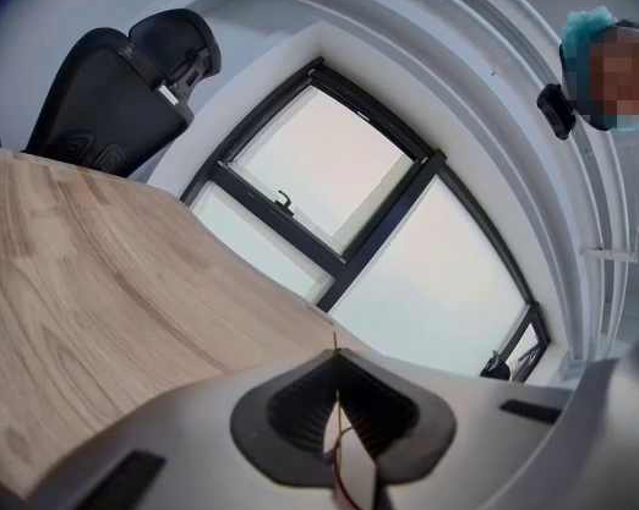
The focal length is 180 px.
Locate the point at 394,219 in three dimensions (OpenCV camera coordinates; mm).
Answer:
(375, -181, 874)

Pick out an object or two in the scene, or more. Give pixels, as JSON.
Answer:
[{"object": "spoon", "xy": [334, 341]}]

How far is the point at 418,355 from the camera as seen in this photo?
3.429 feet

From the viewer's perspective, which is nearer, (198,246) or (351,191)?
(198,246)

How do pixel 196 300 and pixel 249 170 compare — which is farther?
pixel 249 170

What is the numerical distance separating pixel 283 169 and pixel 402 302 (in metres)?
0.999

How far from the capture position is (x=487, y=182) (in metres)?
0.748

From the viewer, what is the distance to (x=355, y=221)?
961mm

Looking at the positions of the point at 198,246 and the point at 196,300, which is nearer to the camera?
the point at 196,300

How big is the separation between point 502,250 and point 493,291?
0.335 meters

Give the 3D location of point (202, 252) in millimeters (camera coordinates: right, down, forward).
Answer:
(-268, -7, 389)

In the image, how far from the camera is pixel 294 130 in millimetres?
893

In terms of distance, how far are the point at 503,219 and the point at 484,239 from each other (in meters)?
0.216

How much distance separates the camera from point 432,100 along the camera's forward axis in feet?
2.042

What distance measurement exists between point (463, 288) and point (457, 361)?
612 mm

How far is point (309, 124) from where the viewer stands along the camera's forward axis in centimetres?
89.2

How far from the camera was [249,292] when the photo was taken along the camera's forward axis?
395 mm

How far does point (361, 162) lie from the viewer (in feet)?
3.050
